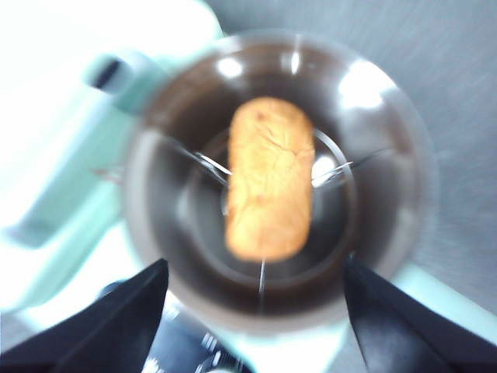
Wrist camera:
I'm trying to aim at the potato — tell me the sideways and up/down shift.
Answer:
I'd say 6mm to the right and 13mm up.
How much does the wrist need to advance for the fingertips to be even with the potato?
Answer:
That'd be 58mm.
